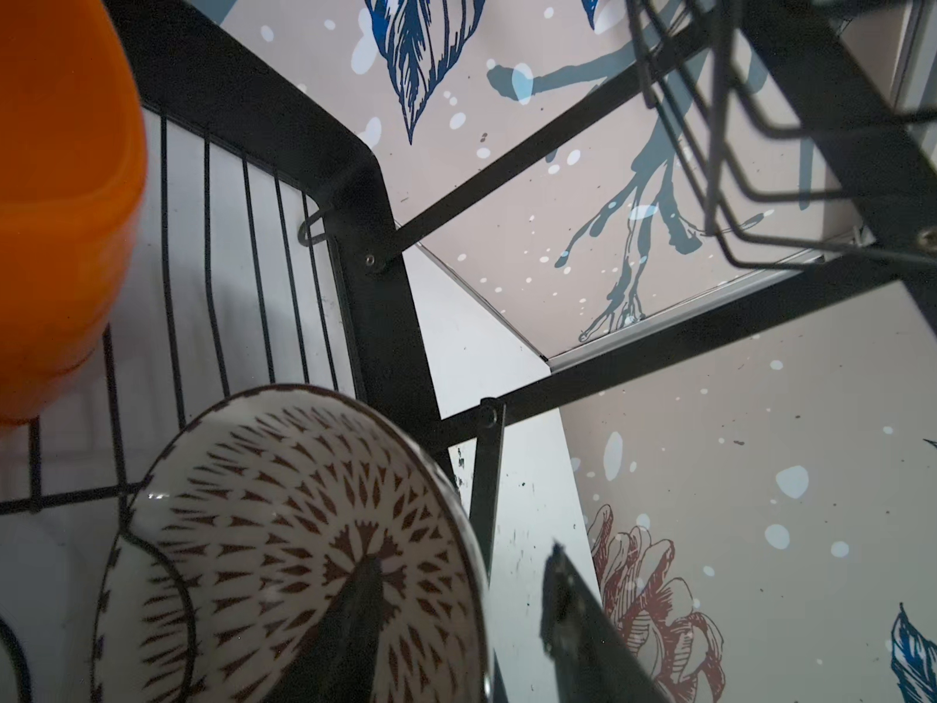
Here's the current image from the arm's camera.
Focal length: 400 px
Q1. Does moving the dish rack at pixel (212, 89) to the image centre require decreasing its x-coordinate?
[A] no
[B] yes
A1. [A]

Q2. Which half of the frame is the worse place to drop a tool that must not touch the part of the white-black lattice bowl at pixel (266, 455), left or right?
[A] right
[B] left
A2. [B]

